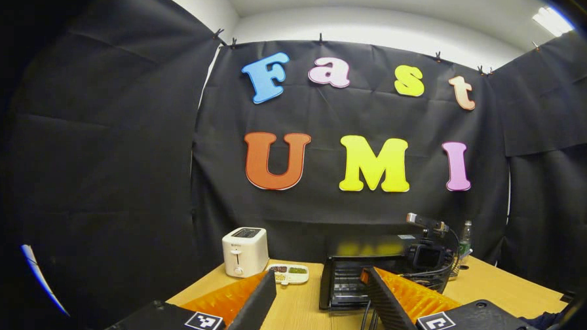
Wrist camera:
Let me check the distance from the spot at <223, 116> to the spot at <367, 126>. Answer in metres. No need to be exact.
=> Estimated: 0.70 metres.
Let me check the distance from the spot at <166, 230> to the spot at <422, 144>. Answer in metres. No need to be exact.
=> Estimated: 1.25 metres.
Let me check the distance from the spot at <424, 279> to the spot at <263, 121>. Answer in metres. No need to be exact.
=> Estimated: 0.94 metres.
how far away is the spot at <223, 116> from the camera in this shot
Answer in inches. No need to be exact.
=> About 39 inches.
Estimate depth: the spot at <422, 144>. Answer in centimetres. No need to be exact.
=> Roughly 86 centimetres from the viewpoint.
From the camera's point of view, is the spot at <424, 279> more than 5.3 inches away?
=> yep
